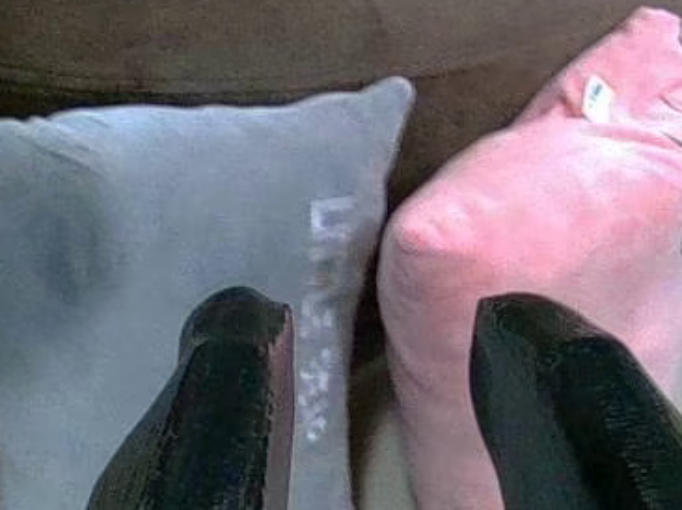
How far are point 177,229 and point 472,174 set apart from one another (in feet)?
0.490

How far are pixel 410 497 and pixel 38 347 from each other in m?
0.369

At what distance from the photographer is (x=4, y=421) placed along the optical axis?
383mm

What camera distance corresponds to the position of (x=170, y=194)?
34.2 centimetres

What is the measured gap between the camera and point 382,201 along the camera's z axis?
36.7cm

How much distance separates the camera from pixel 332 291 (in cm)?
36.6

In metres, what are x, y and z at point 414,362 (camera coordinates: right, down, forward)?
(0.040, 0.060, 0.408)

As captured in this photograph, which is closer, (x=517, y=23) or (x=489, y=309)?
(x=489, y=309)

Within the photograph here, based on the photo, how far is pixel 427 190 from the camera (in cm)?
37.2

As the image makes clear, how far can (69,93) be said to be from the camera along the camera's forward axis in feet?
1.247

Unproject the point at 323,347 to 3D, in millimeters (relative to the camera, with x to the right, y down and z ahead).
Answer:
(-9, 48, 381)

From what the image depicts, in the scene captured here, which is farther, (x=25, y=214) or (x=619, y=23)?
(x=619, y=23)

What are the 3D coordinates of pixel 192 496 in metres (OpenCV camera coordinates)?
(-0.012, 0.020, 0.060)

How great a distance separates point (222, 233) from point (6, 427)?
0.161m

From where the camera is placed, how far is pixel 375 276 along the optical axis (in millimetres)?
390

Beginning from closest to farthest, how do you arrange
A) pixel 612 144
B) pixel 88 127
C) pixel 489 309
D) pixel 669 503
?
1. pixel 669 503
2. pixel 489 309
3. pixel 88 127
4. pixel 612 144

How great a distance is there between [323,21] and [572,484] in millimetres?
345

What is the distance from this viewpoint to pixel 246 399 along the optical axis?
70mm

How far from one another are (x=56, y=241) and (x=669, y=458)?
0.324 meters

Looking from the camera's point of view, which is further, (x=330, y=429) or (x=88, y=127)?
(x=330, y=429)

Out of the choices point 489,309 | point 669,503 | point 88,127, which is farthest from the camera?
point 88,127

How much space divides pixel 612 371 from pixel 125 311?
0.314 metres

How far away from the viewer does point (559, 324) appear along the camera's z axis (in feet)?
0.271
